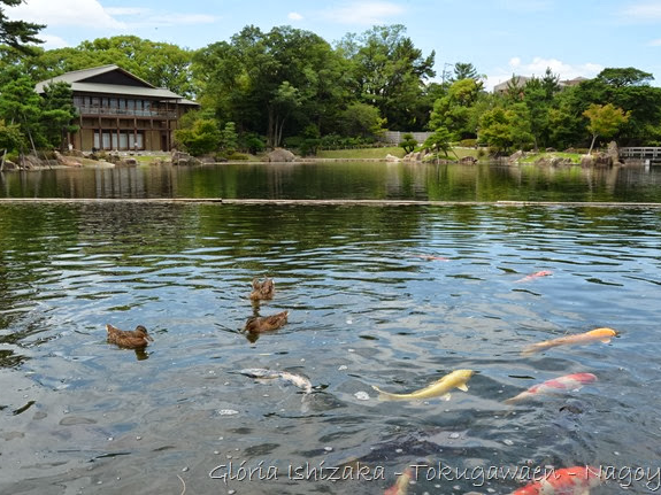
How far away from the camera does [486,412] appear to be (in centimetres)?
558

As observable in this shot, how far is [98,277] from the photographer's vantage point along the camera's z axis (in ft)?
35.3

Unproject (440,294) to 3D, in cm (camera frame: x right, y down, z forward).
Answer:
(174, 74, 954)

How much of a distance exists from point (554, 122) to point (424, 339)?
66.8m

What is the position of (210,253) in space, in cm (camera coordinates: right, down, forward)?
(-259, 12, 1320)

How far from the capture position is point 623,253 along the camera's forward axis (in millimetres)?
13135

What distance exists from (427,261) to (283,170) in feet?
128

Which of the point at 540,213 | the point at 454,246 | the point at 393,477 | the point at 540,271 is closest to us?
the point at 393,477

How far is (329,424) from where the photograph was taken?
5.38m

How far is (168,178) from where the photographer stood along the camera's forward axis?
129 ft

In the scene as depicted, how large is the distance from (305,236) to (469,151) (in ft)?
207

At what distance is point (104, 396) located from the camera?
232 inches

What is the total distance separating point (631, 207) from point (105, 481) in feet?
70.1

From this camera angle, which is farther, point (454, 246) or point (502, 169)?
point (502, 169)

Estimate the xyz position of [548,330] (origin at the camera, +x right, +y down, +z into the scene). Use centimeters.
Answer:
(280, 106, 775)

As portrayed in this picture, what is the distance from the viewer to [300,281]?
10412mm

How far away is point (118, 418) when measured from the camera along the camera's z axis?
5.48 meters

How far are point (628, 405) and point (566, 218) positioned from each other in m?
14.2

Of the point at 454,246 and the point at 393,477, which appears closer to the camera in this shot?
the point at 393,477

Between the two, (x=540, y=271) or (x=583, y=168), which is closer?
(x=540, y=271)

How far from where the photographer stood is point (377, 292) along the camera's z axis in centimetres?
968

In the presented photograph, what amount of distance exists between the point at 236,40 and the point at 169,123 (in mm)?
12899

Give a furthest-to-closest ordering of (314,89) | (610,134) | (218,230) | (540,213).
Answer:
(314,89) → (610,134) → (540,213) → (218,230)
